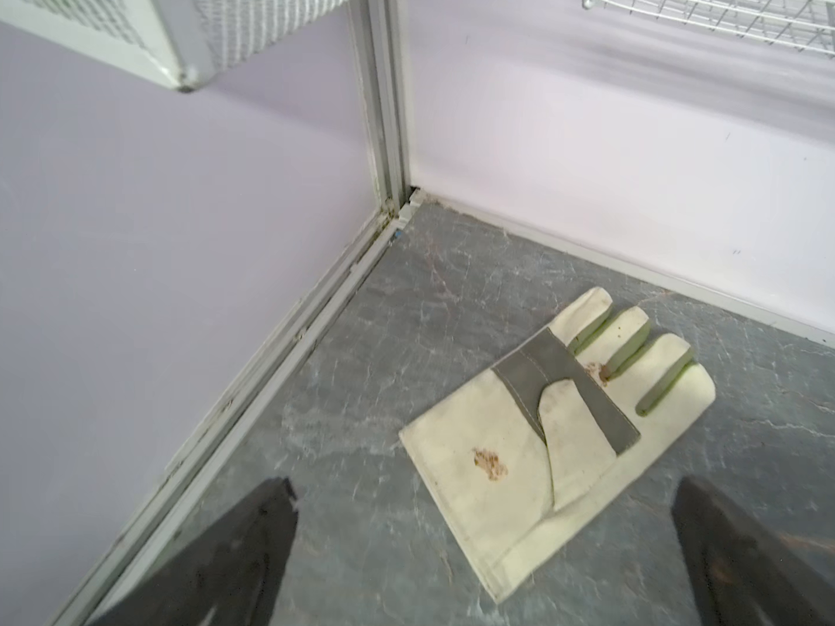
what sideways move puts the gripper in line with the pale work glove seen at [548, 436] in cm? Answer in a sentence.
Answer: I'd say 5.9 cm right.
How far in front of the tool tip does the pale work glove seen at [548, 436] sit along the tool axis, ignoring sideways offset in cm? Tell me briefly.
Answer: About 17.0 cm.
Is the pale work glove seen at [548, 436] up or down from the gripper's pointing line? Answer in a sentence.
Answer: The gripper should go down.
